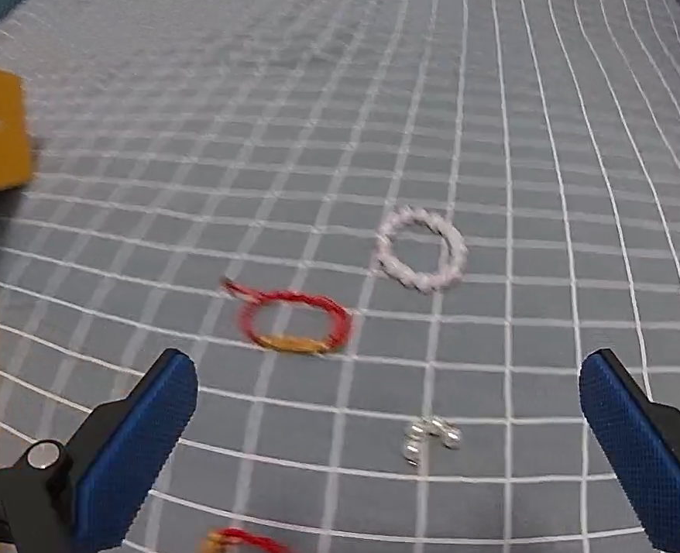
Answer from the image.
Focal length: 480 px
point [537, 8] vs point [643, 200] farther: Point [537, 8].
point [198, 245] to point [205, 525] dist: 8.4 in.
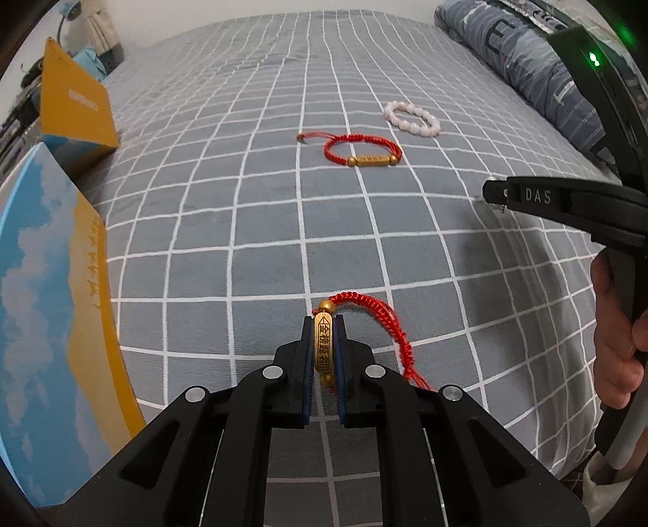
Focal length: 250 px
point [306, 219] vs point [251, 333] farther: Point [306, 219].
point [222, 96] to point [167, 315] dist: 13.4 in.
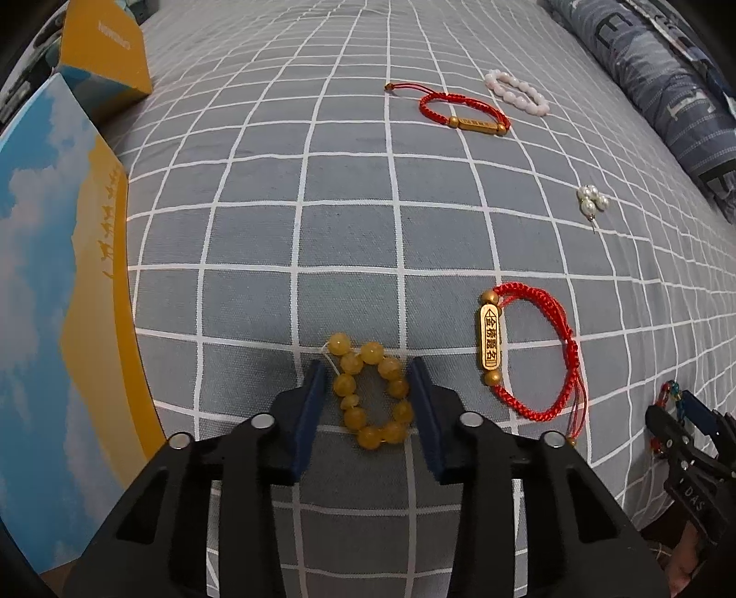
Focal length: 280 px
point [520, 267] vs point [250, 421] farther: Point [520, 267].
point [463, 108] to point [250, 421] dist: 9.5 in.
